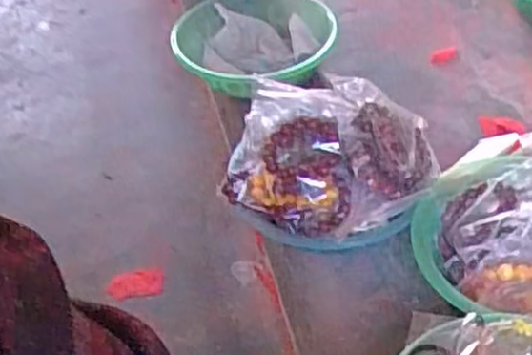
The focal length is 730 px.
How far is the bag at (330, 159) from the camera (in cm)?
82.8
